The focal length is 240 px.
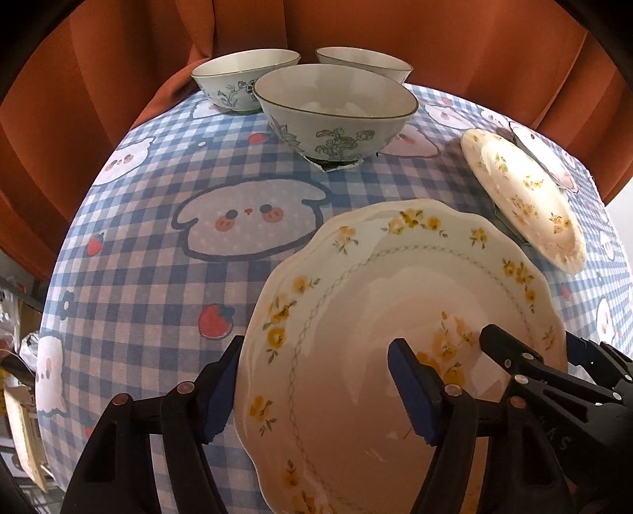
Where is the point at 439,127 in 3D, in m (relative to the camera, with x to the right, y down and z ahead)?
(0.168, -0.207, 0.261)

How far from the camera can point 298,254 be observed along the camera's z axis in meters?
0.117

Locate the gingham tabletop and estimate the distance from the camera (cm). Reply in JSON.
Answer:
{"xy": [158, 277], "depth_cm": 14.6}

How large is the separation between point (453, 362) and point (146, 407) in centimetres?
15.7

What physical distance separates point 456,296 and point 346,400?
95 millimetres

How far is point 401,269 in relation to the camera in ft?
0.465

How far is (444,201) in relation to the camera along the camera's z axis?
192 millimetres

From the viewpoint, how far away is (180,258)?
153 millimetres

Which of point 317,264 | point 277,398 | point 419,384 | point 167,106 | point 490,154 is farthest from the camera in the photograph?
point 167,106

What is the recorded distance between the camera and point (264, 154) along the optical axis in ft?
0.669

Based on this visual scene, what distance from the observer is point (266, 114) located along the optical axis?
0.445 ft

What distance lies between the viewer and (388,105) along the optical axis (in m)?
0.163

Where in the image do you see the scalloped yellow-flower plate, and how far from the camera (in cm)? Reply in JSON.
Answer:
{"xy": [380, 316], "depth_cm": 13.4}

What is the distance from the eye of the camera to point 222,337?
133 mm

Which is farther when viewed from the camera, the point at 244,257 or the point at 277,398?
the point at 244,257

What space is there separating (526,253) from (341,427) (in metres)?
0.232

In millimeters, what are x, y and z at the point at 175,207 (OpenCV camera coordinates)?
(-119, -57, 172)

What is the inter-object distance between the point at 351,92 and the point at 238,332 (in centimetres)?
22.3

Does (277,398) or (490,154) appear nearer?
(277,398)
